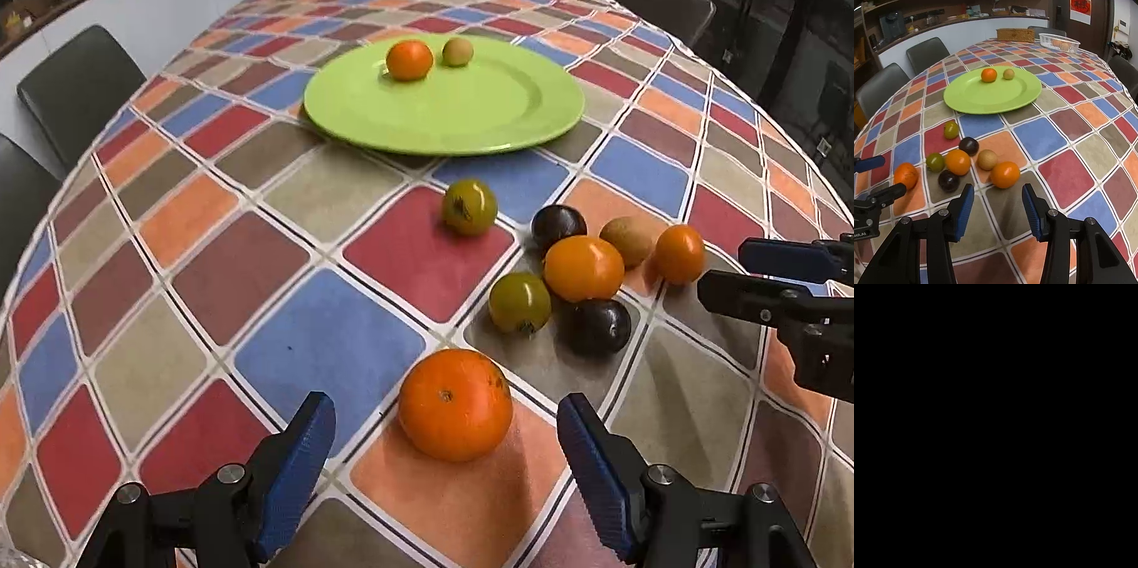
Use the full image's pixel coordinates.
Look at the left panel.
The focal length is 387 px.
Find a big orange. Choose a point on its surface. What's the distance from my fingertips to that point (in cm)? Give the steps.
Where the fingertips would meet: pixel (445, 398), depth ≈ 13.1 cm
Big orange: pixel (456, 404), depth ≈ 12.2 cm
Forward = object depth − fingertip depth = 12.2 − 13.1 = -0.9 cm
Right of the fingertips ≈ 0.3 cm
Down from the fingertips ≈ -0.1 cm
Distance = √(forward² + right² + down²) = √((-0.9)² + 0.3² + (-0.1)²) = 1.0 cm
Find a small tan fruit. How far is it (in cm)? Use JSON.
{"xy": [457, 51], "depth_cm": 29.7}
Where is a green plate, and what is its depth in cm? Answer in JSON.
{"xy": [483, 114], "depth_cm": 26.5}
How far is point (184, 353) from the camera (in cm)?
16.1
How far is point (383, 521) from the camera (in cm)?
12.7
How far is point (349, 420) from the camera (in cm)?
14.9
